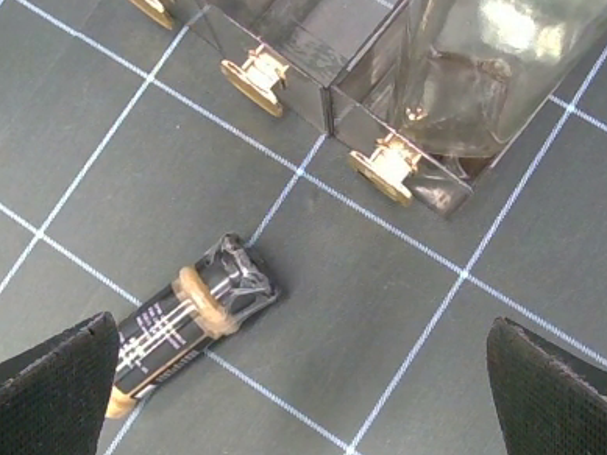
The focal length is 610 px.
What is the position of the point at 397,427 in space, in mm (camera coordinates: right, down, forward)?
(48, 102, 306)

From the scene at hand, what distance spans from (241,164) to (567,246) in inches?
7.08

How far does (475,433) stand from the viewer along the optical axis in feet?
0.992

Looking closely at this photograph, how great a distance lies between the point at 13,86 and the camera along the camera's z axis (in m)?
0.364

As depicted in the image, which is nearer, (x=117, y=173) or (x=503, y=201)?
(x=503, y=201)

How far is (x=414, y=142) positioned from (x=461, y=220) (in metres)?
0.072

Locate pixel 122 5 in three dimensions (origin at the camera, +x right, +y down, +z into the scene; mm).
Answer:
(-107, -131, 368)

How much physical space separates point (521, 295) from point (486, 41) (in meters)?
0.174

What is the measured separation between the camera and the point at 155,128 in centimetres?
35.0

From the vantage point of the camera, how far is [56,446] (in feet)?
0.371

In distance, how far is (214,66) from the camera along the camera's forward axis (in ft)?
1.163

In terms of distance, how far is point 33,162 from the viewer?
1.159 ft

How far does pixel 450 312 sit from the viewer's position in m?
0.315

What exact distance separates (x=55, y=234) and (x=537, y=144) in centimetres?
27.0

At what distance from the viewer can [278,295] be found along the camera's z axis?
1.067 ft

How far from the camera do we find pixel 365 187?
1.091 feet

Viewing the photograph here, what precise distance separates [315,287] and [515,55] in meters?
0.175

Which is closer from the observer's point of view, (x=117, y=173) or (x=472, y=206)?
(x=472, y=206)

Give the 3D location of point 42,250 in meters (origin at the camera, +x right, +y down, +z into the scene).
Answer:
(-0.146, 0.013, 0.343)

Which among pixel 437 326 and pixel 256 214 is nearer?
pixel 437 326

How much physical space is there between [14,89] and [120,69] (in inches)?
2.55
